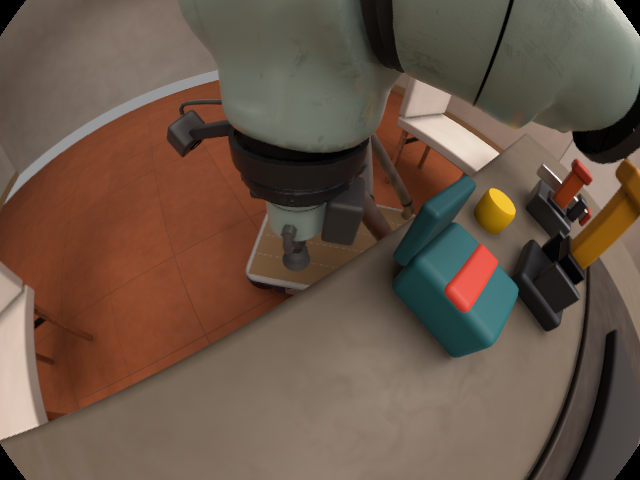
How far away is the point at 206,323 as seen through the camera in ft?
2.720

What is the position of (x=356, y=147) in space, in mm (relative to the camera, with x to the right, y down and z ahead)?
(17, -43, 100)

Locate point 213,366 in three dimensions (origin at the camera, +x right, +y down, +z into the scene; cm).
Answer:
(-8.0, 9.5, 14.0)

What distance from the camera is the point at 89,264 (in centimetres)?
87.0

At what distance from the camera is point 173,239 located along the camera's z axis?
1.047 metres

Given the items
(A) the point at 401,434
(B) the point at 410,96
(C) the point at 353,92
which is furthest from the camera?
(B) the point at 410,96

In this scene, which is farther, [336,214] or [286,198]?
[336,214]

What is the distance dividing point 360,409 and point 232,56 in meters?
0.209

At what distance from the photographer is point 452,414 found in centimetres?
12.6

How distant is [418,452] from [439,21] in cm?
22.6

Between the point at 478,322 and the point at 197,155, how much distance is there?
1859mm

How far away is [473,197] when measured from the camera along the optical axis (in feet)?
0.952

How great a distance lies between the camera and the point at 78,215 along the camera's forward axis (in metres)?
1.058

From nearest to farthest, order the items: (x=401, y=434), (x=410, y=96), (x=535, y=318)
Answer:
(x=401, y=434), (x=535, y=318), (x=410, y=96)

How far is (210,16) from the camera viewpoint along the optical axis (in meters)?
0.041

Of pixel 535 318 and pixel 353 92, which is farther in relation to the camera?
pixel 535 318

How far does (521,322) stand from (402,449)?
0.189 metres

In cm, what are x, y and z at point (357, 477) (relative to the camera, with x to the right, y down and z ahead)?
(2.7, 17.0, 9.8)

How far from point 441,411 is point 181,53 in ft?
16.496

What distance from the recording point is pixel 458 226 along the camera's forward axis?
6.72 inches

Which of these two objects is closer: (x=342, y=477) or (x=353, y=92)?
(x=353, y=92)

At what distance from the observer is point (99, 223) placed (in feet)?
3.426

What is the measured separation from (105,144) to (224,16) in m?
3.126
